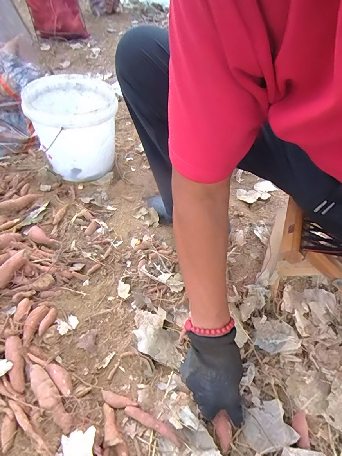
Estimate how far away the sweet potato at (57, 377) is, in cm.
43.4
